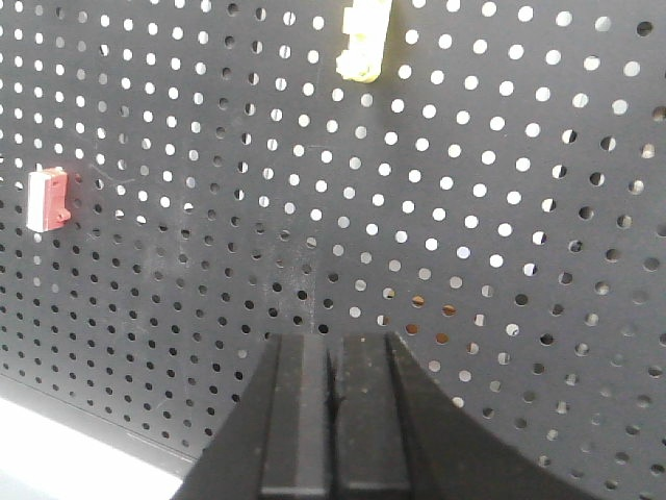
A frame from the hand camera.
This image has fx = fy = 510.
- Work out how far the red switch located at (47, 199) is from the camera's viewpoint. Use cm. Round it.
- 32 cm
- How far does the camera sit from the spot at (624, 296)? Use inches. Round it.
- 10 in
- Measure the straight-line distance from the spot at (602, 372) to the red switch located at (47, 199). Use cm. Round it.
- 33 cm
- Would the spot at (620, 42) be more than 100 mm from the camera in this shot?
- yes
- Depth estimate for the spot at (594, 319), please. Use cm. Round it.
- 25 cm
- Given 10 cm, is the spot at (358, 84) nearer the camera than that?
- no
